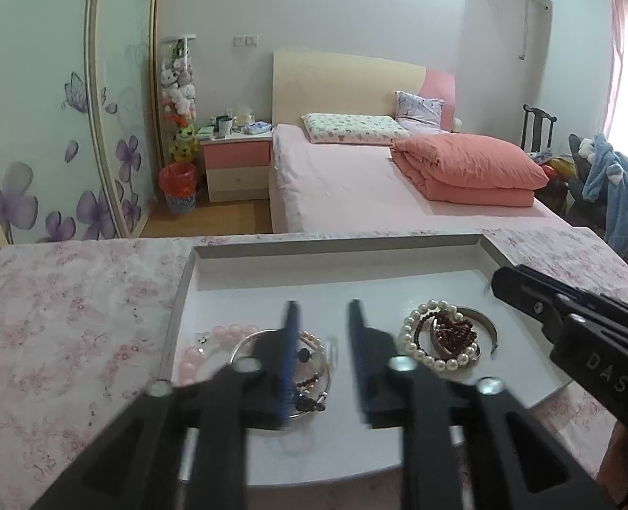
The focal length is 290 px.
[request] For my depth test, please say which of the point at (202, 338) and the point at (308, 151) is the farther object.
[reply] The point at (308, 151).
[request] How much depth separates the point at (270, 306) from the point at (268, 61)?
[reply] 1.431 metres.
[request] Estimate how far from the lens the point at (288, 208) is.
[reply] 1.072 metres.
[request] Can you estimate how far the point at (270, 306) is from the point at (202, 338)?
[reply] 0.068 metres.
